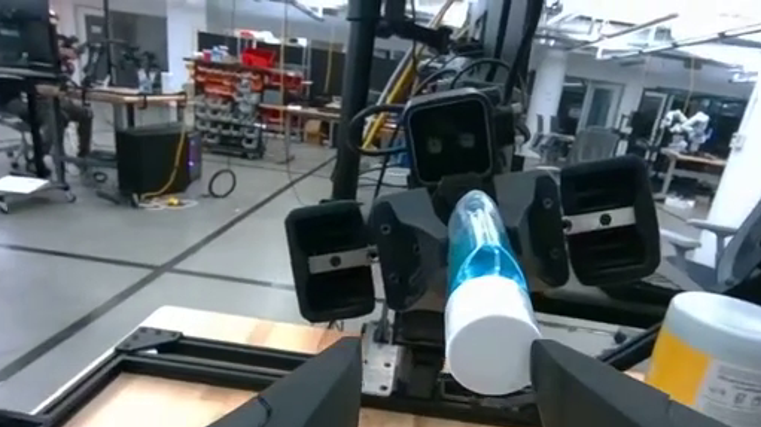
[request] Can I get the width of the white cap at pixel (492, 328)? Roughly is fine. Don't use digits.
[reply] two centimetres
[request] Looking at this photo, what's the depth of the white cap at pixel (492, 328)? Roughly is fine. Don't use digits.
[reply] eleven centimetres
